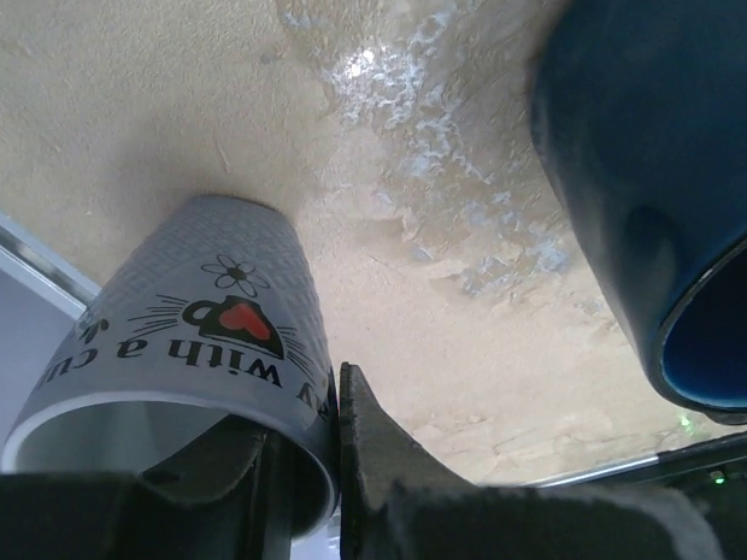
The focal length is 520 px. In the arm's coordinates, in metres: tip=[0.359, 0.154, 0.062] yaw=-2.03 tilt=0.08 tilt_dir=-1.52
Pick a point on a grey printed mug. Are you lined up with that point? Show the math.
Grey printed mug: pixel (190, 318)
Going straight down, the gripper lands at: (319, 371)
Gap right in the image: about -0.025 m
Gap up in the image: about 0.044 m
Image right, in the arm's axes = (cos(yaw), sin(yaw)) = (cos(-2.03), sin(-2.03)) = (-0.443, -0.896)
Image up, in the arm's axes = (-sin(yaw), cos(yaw)) = (0.896, -0.443)
Move = gap right * image right + gap up * image up = -0.025 * (-0.443, -0.896) + 0.044 * (0.896, -0.443) = (0.050, 0.003) m
Goal = tip + move = (0.359, 0.154) + (0.050, 0.003) = (0.409, 0.157) m
Length of the move = sqrt(0.050^2 + 0.003^2) = 0.050 m
Lined up (within 0.02 m)? 0.050 >= 0.02, so no
